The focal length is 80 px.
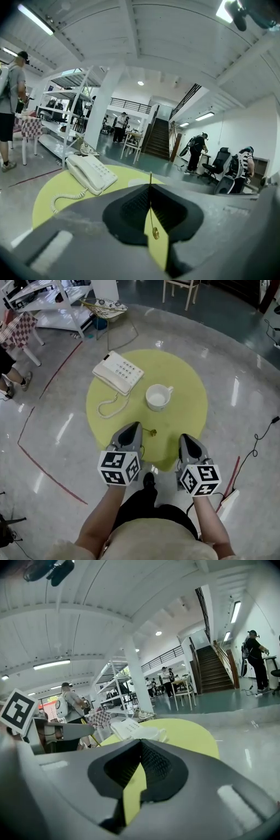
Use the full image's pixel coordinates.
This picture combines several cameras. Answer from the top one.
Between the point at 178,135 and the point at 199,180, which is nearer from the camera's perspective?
the point at 199,180

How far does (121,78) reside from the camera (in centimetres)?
603.1

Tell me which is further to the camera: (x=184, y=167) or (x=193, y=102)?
(x=184, y=167)

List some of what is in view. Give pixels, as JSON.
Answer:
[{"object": "spoon", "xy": [155, 233]}]

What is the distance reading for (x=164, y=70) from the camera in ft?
4.935

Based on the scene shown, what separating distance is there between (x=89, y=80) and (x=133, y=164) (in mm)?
2154

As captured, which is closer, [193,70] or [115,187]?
[115,187]

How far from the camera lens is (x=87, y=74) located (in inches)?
45.00

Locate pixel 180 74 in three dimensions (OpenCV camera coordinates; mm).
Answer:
(883, -1498, 1435)

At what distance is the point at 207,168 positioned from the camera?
1.782 meters

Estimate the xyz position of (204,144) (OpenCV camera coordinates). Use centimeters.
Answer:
(206.4, 14.5, 221.3)

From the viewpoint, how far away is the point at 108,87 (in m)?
1.611

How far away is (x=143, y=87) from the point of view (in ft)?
19.885

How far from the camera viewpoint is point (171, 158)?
10.340 ft

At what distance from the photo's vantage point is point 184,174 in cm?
199.4

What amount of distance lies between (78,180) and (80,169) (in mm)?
69

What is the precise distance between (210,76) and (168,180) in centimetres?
256.9

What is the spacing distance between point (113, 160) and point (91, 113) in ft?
3.594
